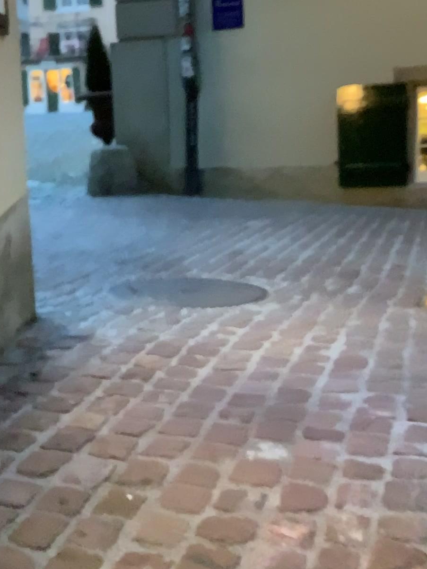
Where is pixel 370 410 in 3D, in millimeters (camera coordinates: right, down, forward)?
(392, 313, 1937)

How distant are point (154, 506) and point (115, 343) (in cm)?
104

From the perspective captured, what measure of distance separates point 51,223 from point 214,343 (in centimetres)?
258

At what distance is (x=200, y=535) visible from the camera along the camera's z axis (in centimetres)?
141

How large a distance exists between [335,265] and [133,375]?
197 centimetres

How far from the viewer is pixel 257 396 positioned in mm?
2054

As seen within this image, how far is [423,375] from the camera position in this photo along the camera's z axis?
220cm

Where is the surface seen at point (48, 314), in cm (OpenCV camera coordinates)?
(-61, 11, 280)

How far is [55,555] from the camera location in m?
1.36

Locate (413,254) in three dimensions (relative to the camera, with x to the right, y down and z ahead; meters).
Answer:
(1.11, -0.17, 4.25)

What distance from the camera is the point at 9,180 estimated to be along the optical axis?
2.43 m

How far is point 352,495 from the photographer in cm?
152

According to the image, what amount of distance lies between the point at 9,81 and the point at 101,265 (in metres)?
1.45

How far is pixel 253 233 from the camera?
191 inches

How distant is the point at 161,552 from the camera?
1.36m

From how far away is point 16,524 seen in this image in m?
1.45
